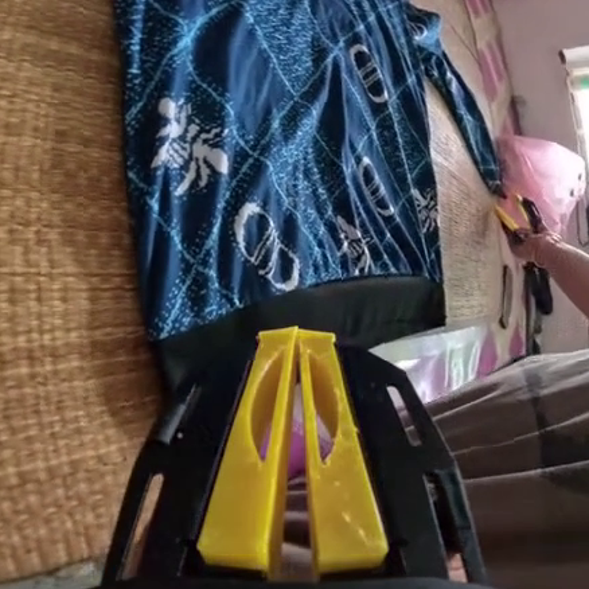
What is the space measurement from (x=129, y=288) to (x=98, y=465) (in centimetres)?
12.8

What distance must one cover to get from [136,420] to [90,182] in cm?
17.3

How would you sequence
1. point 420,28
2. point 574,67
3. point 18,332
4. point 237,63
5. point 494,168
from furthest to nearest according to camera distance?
point 574,67 > point 494,168 > point 420,28 > point 237,63 > point 18,332

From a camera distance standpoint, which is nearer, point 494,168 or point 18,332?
point 18,332

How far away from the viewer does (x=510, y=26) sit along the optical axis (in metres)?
1.569

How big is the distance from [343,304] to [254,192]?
0.568 ft

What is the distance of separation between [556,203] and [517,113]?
792 millimetres

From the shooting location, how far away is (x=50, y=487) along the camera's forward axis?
19.8 cm

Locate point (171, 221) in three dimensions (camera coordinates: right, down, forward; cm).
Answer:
(-9.1, -5.5, 27.3)

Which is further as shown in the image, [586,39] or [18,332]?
[586,39]

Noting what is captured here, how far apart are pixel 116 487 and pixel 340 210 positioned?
38.2cm

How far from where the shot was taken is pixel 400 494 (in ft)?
0.224

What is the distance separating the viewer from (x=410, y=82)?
2.022 feet

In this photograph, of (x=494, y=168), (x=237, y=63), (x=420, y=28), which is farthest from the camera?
(x=494, y=168)

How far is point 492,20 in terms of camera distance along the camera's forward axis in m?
1.518

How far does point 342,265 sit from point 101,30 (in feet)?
1.128

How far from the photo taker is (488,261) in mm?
994

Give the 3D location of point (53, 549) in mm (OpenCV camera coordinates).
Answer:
(-166, 167, 189)

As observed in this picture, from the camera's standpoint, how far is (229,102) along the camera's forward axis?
313mm

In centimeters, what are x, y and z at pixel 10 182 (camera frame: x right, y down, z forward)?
(-17.8, -7.4, 19.7)

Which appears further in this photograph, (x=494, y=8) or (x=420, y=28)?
(x=494, y=8)

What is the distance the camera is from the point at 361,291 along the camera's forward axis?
46.8 centimetres

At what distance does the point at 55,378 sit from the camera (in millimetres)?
215
